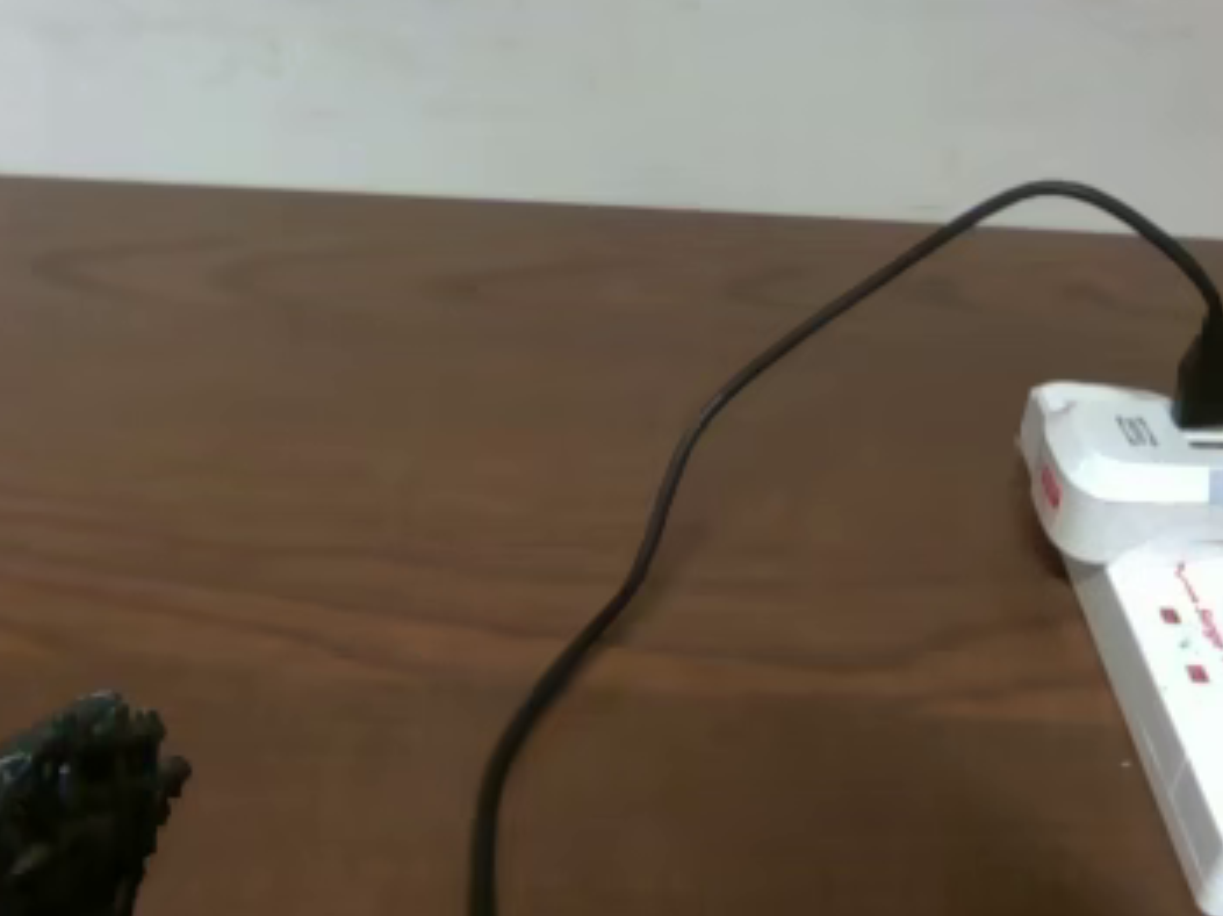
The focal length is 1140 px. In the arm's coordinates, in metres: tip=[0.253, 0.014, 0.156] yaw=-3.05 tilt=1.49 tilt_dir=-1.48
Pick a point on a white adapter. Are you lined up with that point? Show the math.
White adapter: pixel (1162, 496)
Where the gripper would land if lowered straight down: below the picture
Offset right in the picture ≈ 0.141 m
Offset up in the picture ≈ 0.208 m
Picture right, in the arm's axes = (cos(yaw), sin(yaw)) = (cos(-3.05), sin(-3.05)) = (-0.996, -0.091)
Picture up, in the arm's axes = (-sin(yaw), cos(yaw)) = (0.091, -0.996)
Move = offset right * picture right + offset up * picture up = 0.141 * (-0.996, -0.091) + 0.208 * (0.091, -0.996) = (-0.122, -0.220) m
Target = tip + move = (0.253, 0.014) + (-0.122, -0.220) = (0.131, -0.206) m
Distance to move = sqrt((-0.122)^2 + (-0.220)^2) = 0.252 m
Lined up (within 0.02 m)? 0.252 >= 0.02, so no
